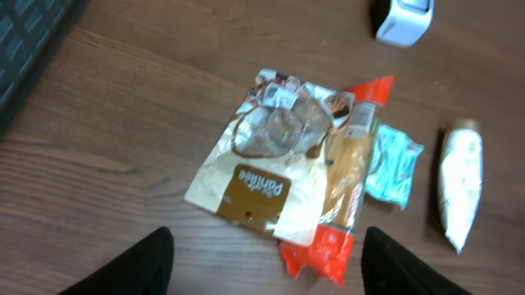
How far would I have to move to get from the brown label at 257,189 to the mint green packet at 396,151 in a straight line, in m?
Approx. 0.227 metres
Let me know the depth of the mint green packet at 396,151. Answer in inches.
Approx. 15.5 inches
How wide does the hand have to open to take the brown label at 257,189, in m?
Approx. 0.067 metres
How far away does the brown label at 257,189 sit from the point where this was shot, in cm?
Approx. 30.6 centimetres
